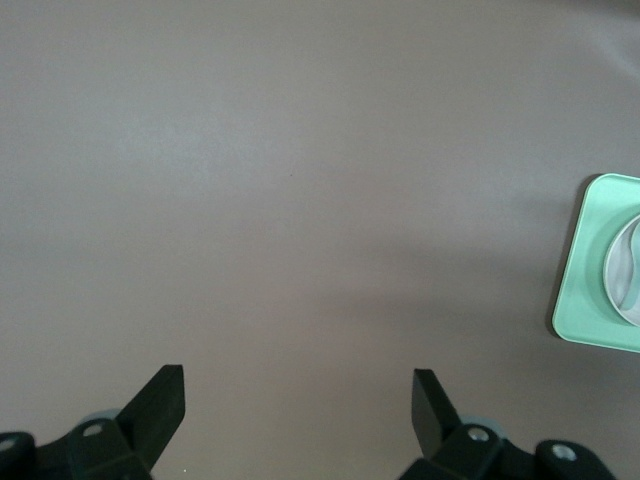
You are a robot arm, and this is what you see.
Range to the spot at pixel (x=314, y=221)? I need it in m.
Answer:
~0.587 meters.
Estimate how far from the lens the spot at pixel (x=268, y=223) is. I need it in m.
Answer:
~0.586 meters.
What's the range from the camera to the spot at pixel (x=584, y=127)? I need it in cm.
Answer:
~58.0 centimeters.
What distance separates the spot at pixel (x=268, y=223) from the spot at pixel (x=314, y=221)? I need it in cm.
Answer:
~6.9 centimeters.
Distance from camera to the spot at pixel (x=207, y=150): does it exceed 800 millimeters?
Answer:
No.
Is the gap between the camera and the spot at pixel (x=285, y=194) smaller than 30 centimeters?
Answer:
No.
